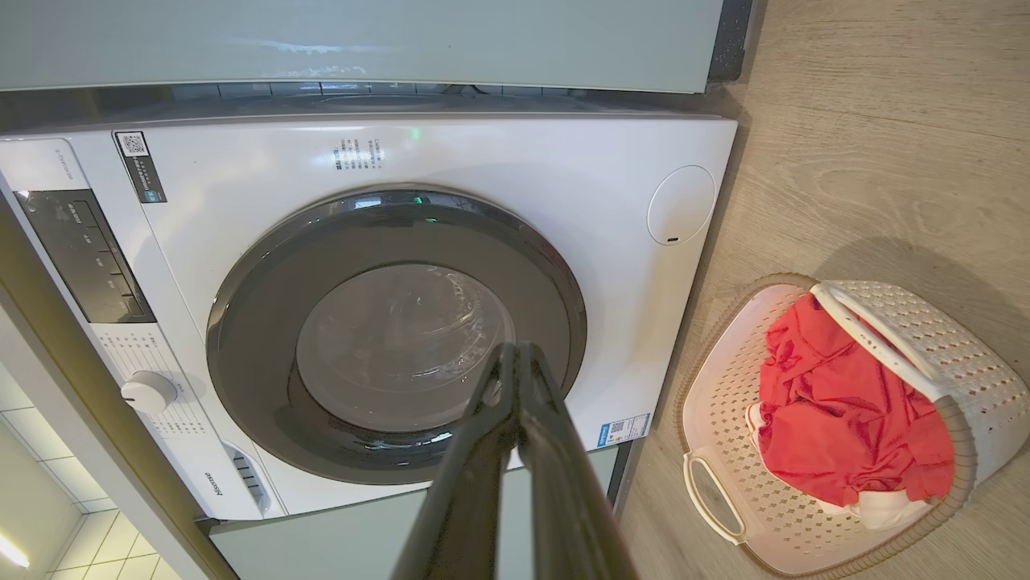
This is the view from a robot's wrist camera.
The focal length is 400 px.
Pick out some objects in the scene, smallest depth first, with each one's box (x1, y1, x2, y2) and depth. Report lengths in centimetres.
white laundry basket: [678, 274, 1030, 578]; 31.8 cm
white cloth: [745, 403, 932, 531]; 36.2 cm
red cloth: [759, 294, 954, 506]; 37.7 cm
white washing machine: [0, 98, 735, 520]; 45.2 cm

